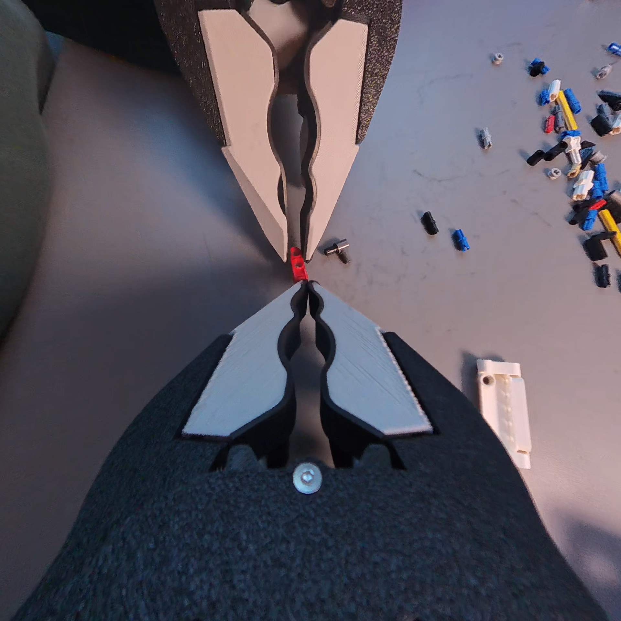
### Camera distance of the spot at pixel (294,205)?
~17.7 cm

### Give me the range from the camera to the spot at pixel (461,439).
~6.3 cm

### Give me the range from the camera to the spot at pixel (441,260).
~17.7 cm

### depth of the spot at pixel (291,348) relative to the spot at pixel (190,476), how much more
~4.8 cm

